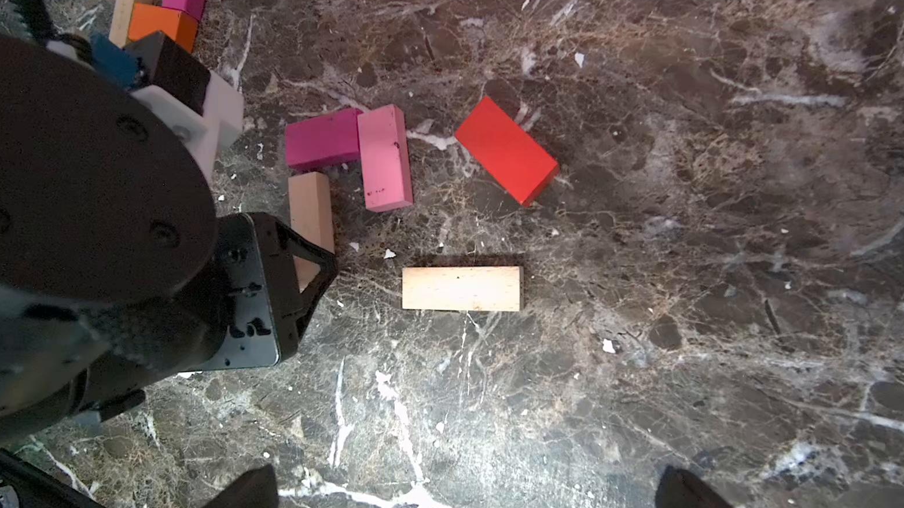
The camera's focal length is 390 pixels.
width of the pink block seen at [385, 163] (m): 0.03
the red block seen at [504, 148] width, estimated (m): 0.03
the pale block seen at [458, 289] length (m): 0.07
